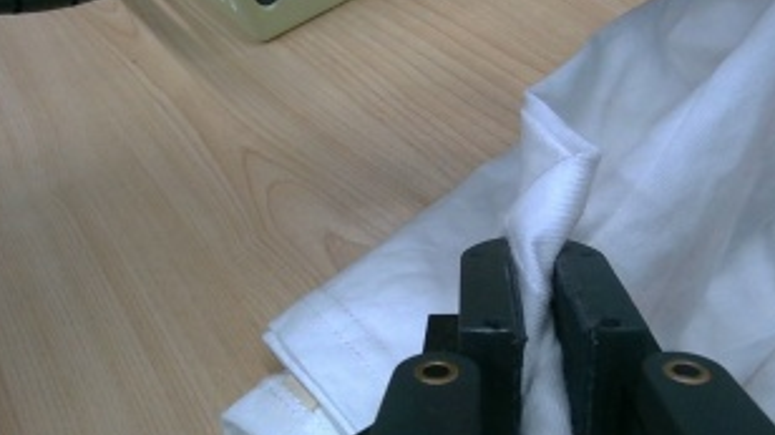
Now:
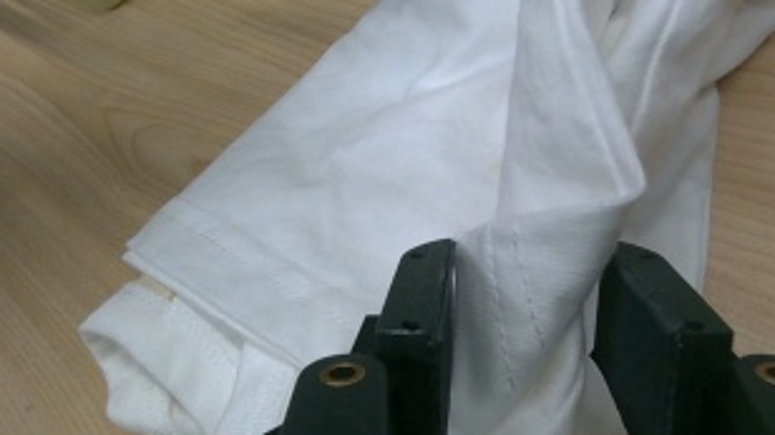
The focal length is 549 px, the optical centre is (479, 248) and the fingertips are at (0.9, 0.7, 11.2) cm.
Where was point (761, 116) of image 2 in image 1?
out of view
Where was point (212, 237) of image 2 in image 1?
[358, 349]
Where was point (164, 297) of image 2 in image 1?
[308, 408]
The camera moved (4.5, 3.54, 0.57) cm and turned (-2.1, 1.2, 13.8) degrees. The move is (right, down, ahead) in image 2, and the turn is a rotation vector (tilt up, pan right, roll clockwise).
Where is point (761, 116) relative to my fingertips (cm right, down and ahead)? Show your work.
Same point in image 1: out of view, so can't triangulate
Depth ≈ 16.9 cm
Right of the camera = (x - centre x) × depth / focal length = (761 - 479) × 16.9 / 549 = 8.7 cm
Down from the camera = (y - centre y) × depth / focal length = (116 - 248) × 16.9 / 549 = -4.1 cm
From the fingertips = (right, down, depth) - fingertips = (8.7, -4.1, 16.9) - (0.9, 0.7, 11.2) = (7.8, -4.8, 5.7) cm
If I closed now, would that point be between the fingertips? no
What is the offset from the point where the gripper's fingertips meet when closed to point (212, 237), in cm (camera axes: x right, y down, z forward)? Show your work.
Same point in image 1: (358, 349)
Lens distortion: small
Without the rotation = (358, 349) rotated by (2.1, -1.2, -13.8) degrees = (372, 356)
Disparity in x = 372 - 212 = 160 px
Pixels from centre = 372 - 479 = -107 px
Depth = (focal length × move right - pixels from centre × move ahead) / disparity = (549 × 4.5 - (-107) × 0.57) / 160 = (2470.5 - (-60.99)) / 160 = 2531.49 / 160 = 15.8 cm
Right of the camera = (x - centre x) × depth / focal length = (212 - 479) × 15.8 / 549 = -7.7 cm
Down from the camera = (y - centre y) × depth / focal length = (237 - 248) × 15.8 / 549 = -0.3 cm
From the fingertips = (right, down, depth) - fingertips = (-7.7, -0.3, 15.8) - (0.9, 0.7, 11.2) = (-8.6, -1.0, 4.6) cm
If I closed now, would that point be between the fingertips? no
